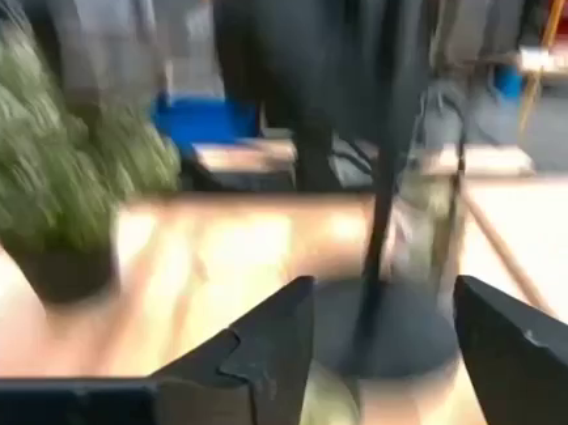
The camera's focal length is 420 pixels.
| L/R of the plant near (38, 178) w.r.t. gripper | Left. |
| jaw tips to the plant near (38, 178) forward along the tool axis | 17.5 centimeters. |
